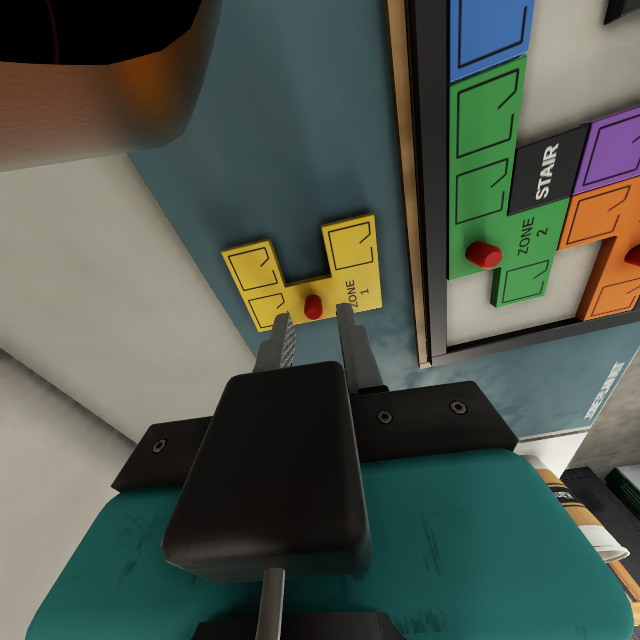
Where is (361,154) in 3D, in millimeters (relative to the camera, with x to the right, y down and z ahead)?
(25, -99, 134)

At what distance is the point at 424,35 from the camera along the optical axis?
0.328 feet

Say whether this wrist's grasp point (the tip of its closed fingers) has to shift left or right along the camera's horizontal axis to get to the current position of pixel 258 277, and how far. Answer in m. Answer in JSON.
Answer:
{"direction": "left", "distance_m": 0.042}

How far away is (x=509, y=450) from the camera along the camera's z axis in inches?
2.23

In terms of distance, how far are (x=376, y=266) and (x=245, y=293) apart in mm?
101

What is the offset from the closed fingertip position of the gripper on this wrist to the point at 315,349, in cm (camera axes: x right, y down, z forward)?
(-0.1, 2.9, 5.7)

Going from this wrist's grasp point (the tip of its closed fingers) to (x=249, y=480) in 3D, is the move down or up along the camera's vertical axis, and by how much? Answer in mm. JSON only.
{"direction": "down", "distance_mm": 27}

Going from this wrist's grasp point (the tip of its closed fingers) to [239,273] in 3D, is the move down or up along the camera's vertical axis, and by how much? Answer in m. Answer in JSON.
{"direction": "up", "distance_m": 0.034}

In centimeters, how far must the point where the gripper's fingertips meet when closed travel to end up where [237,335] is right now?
10.0

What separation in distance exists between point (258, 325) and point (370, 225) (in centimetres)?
11.7

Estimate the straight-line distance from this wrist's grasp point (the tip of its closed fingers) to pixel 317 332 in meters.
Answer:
0.048

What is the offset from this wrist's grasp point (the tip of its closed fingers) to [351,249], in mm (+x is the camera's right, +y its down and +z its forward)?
(26, -49, -2)

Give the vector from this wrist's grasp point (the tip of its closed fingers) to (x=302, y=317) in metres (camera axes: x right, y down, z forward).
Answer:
(-0.011, -0.002, 0.028)

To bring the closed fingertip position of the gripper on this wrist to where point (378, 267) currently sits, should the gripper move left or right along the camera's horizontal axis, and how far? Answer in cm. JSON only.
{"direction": "right", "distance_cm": 4.6}

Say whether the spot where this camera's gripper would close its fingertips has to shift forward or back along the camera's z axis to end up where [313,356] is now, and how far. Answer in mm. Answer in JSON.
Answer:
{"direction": "forward", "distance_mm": 62}

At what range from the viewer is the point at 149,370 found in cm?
24.4

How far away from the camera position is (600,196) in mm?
137

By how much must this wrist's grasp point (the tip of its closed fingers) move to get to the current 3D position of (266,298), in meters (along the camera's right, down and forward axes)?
(-0.039, -0.017, 0.017)

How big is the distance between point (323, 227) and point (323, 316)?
0.070 m

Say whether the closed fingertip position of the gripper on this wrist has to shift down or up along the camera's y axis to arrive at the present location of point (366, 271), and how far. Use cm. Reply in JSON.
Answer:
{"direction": "up", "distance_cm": 3.6}
